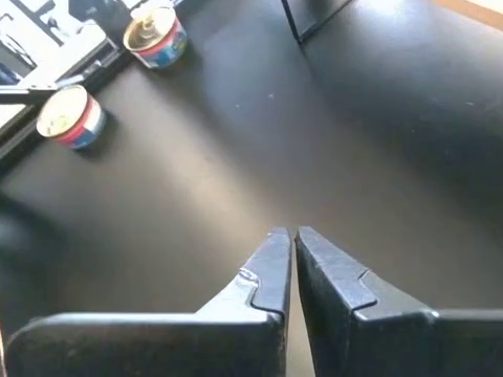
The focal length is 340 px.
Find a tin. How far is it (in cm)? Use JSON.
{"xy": [155, 36], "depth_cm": 48.8}
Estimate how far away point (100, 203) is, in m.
0.435
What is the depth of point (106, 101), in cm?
52.5
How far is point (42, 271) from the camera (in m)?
0.420
